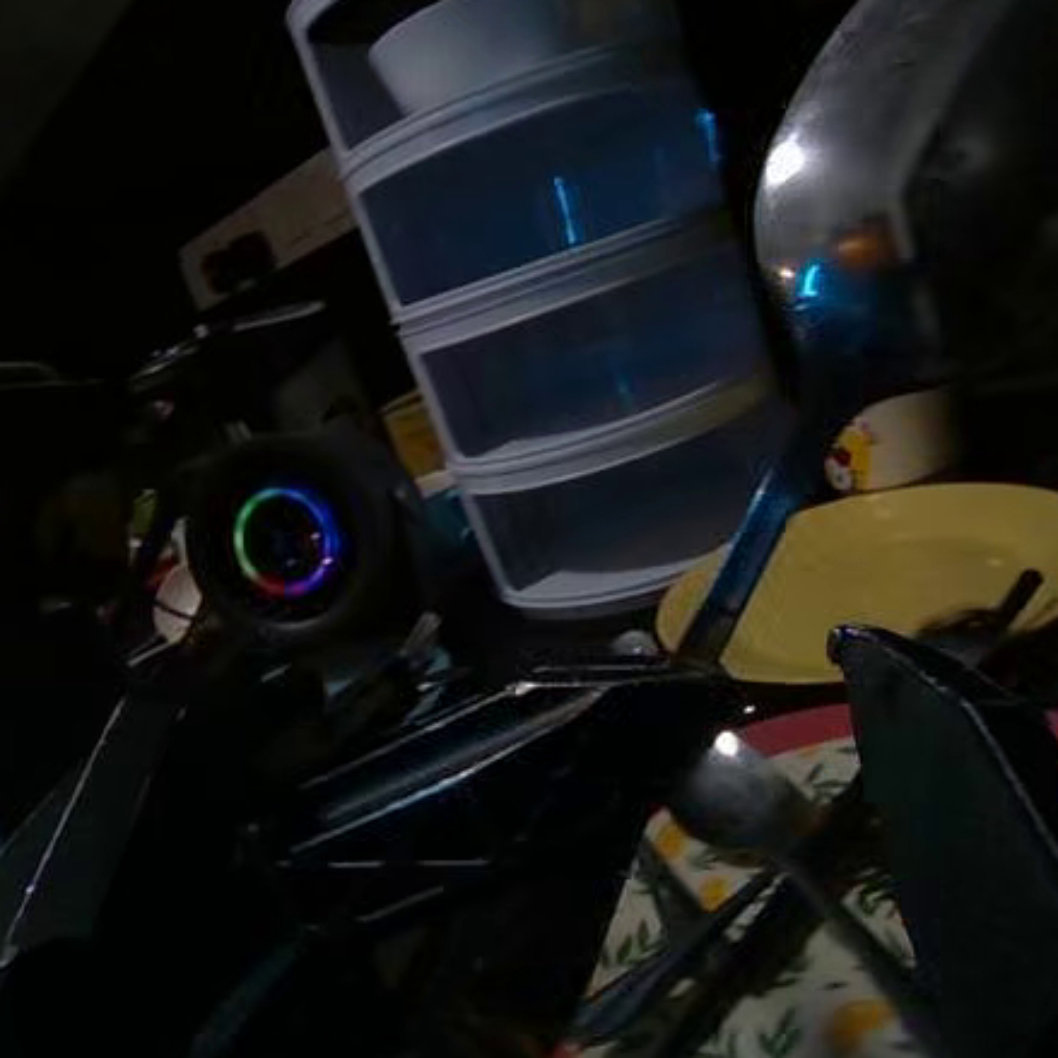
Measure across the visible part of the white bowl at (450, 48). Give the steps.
Physical span ≈ 11.0 cm
Edge pixels: (382, 76), (559, 5)
Apparent span = √((559 − 382)² + (76 − 5)²) = 191 px
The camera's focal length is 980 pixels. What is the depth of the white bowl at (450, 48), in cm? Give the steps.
Distance = focal length × physical span / apparent span = 980 × 11.0 / 191 = 56.4 cm
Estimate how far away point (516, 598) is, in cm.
66.0
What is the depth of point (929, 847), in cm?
8.6
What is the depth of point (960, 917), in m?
0.080
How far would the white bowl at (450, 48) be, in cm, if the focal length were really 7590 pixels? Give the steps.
Distance = focal length × physical span / apparent span = 7590 × 11.0 / 191 = 437.1 cm
